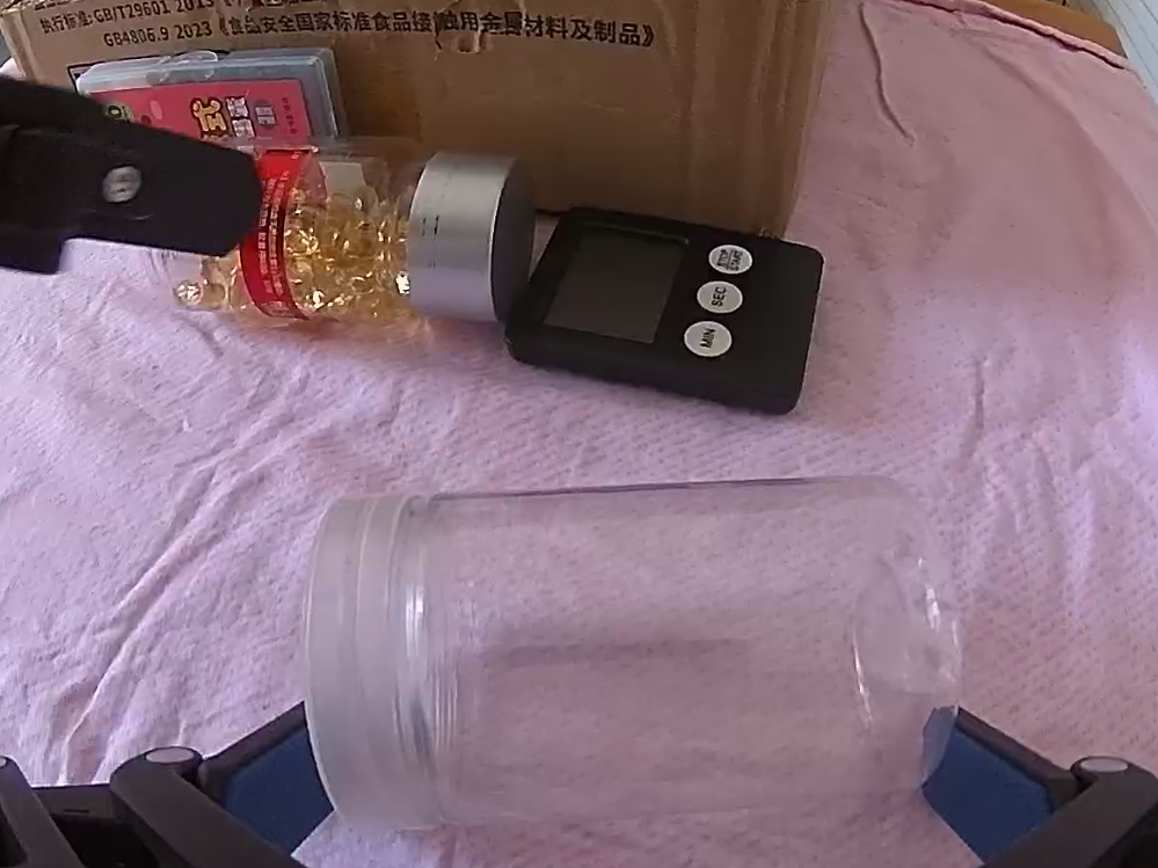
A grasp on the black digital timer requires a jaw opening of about 0.068 meters.
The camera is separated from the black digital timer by 0.199 meters.
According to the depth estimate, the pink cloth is 0.173 meters from the camera.
